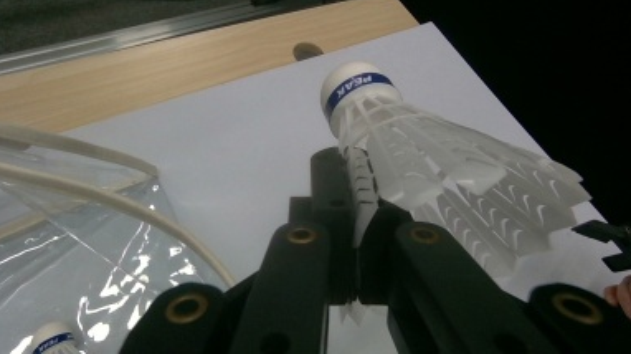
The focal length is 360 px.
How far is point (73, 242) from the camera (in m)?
0.314
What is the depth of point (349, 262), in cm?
8.1
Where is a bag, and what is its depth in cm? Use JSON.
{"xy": [75, 245], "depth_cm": 31.4}
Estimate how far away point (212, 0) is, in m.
1.425
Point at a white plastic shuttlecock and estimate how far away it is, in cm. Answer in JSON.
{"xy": [53, 338], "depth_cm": 27.2}
